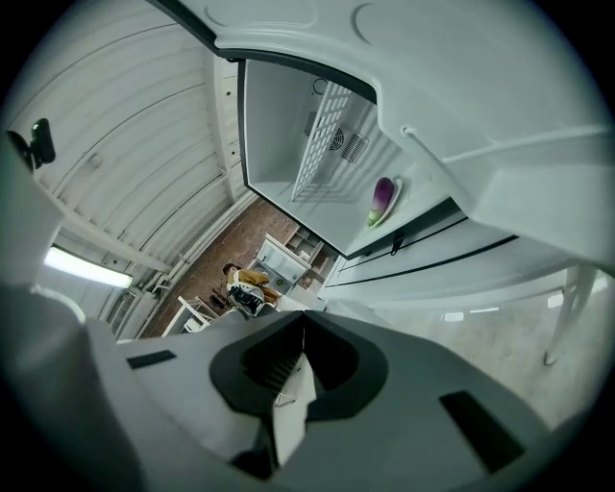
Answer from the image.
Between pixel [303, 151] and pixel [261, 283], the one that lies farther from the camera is pixel [261, 283].
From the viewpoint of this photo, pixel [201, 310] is 2.18 metres away.
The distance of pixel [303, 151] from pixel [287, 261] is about 1.75 metres.
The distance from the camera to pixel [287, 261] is 2.11 metres.
